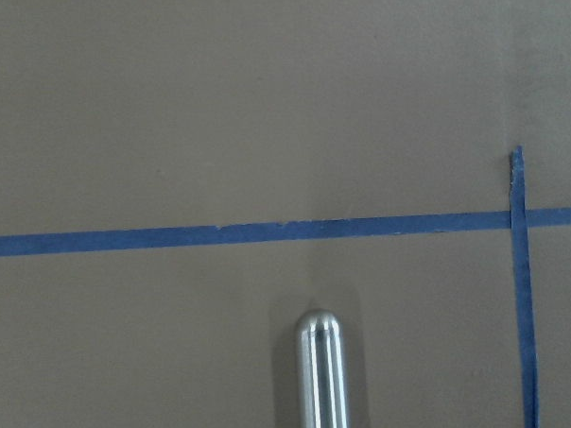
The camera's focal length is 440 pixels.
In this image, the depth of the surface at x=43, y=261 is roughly 21 centimetres.
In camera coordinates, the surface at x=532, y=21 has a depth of 25 centimetres.
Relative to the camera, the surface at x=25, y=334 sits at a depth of 21 centimetres.
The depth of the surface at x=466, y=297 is 24 centimetres.
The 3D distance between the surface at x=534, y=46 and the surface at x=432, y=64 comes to 6 centimetres.
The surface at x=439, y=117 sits 24 centimetres from the camera.
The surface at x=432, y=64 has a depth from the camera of 24 centimetres.
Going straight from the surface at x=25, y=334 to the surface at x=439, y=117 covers 24 centimetres.
